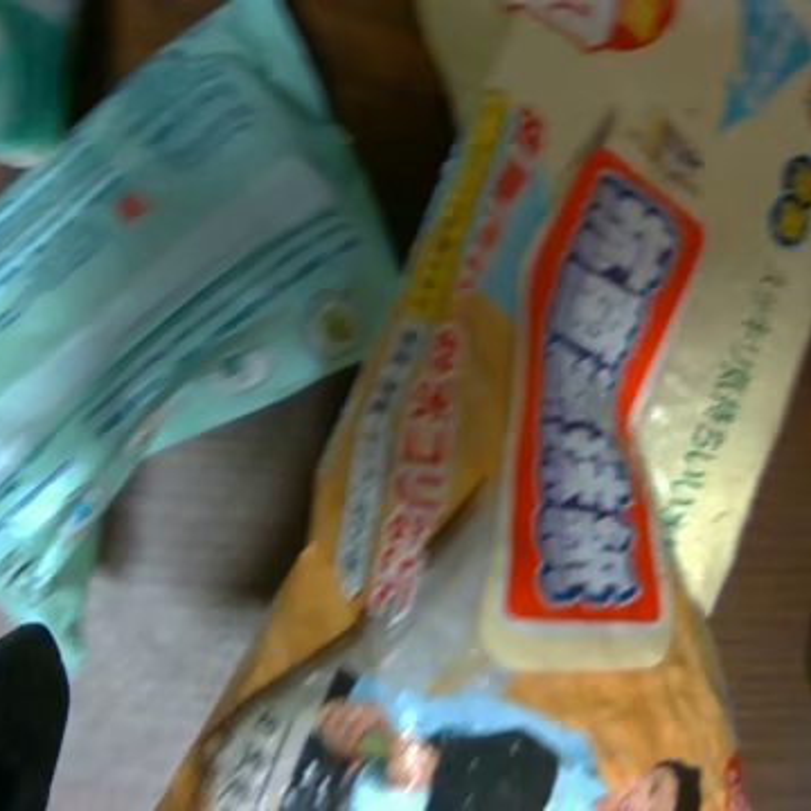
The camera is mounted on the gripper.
fingertips—the yellow snack bag at (x=478, y=674) distance, in cm? Roughly is fine. Answer in a sentence.
=> The fingertips are 2 cm from the yellow snack bag at (x=478, y=674).
